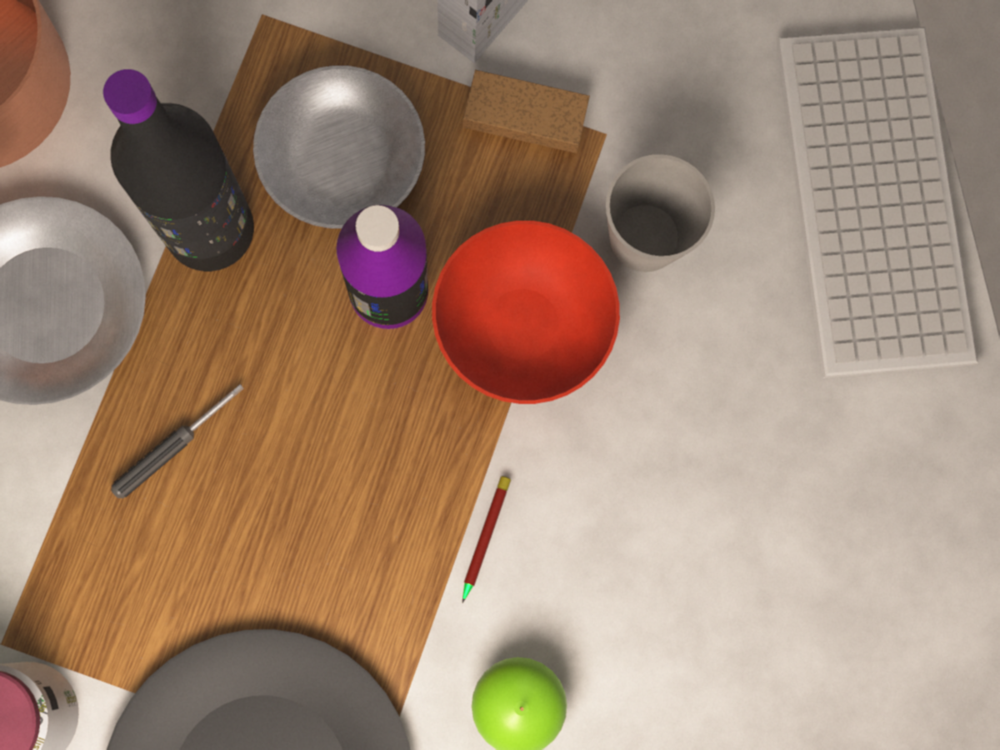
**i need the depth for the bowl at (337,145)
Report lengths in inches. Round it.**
46 inches.

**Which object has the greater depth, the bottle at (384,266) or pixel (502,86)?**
I think pixel (502,86).

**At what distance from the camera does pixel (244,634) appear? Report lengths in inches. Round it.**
It's 43 inches away.

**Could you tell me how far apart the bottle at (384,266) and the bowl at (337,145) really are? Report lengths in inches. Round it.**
Roughly 8 inches.

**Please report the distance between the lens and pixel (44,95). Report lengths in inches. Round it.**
Approximately 44 inches.

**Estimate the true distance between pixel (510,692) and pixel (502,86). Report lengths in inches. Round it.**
About 20 inches apart.

